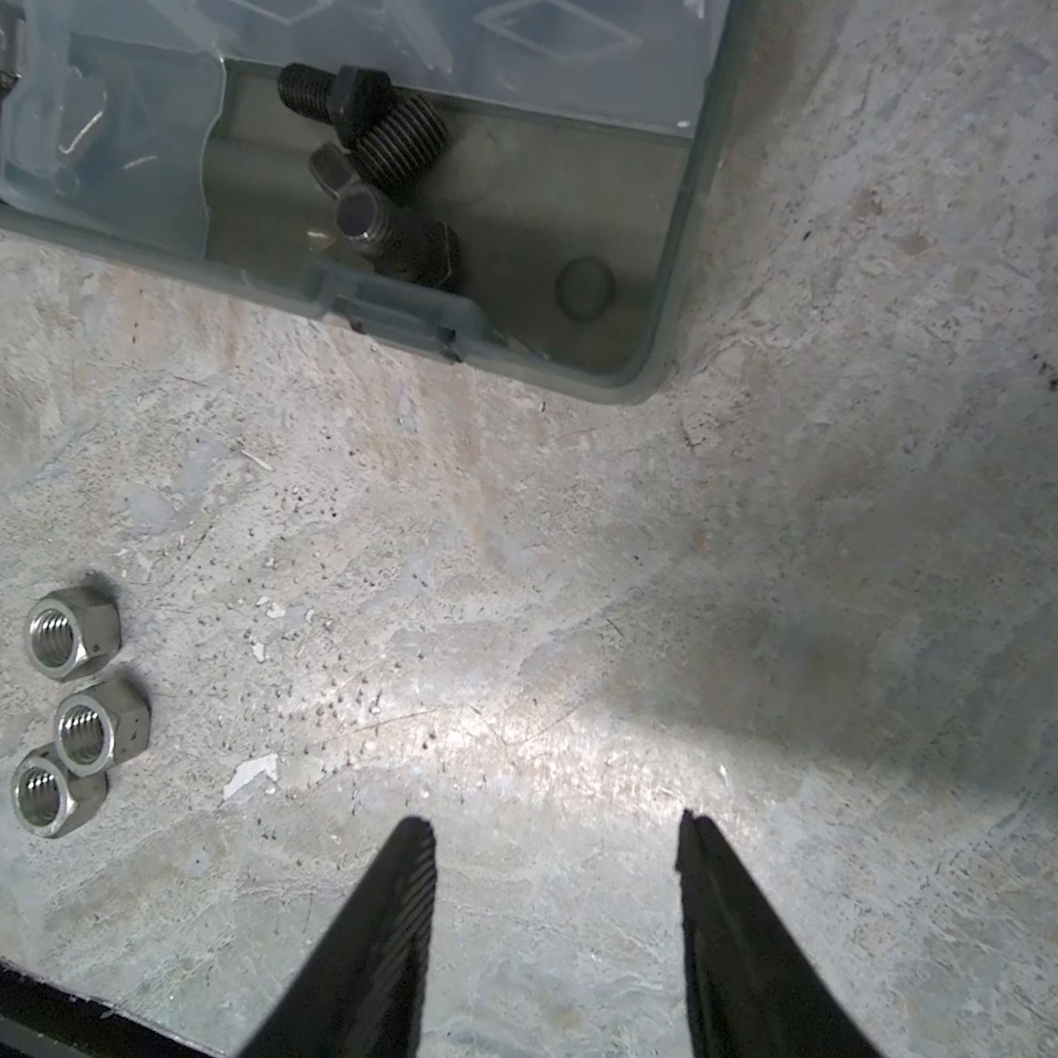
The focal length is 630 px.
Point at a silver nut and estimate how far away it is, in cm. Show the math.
Location: (74, 617)
Opposite edges: (60, 591), (83, 675)
Span in the image = sqrt((83 - 60)^2 + (675 - 591)^2) = 87 px
True span ≈ 2.5 cm
Depth = focal length * true span / span in the image = 630 * 2.5 / 87 = 18.1 cm
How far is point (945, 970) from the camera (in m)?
0.14
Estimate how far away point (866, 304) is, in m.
0.15
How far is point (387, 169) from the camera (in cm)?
15.8
